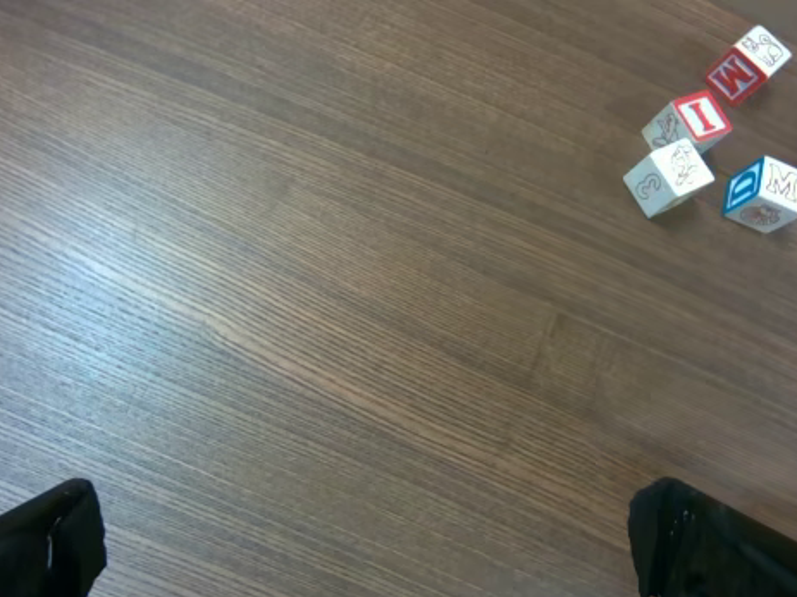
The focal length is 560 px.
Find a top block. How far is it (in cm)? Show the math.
Pixel: (759, 54)
Edge pixels: (731, 50), (763, 81)
Apparent size = sqrt((763 - 731)**2 + (81 - 50)**2) = 45 px
Physical size ~ 2.9 cm
Depth = focal length * physical size / apparent size = 560 * 2.9 / 45 = 36.1 cm
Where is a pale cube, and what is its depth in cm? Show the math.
Pixel: (668, 178)
Edge pixels: (652, 154), (682, 200)
Apparent size = sqrt((682 - 652)**2 + (200 - 154)**2) = 55 px
Physical size ~ 3.1 cm
Depth = focal length * physical size / apparent size = 560 * 3.1 / 55 = 31.6 cm
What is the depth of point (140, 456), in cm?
25.7
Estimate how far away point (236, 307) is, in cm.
28.5
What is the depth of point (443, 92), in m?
0.345
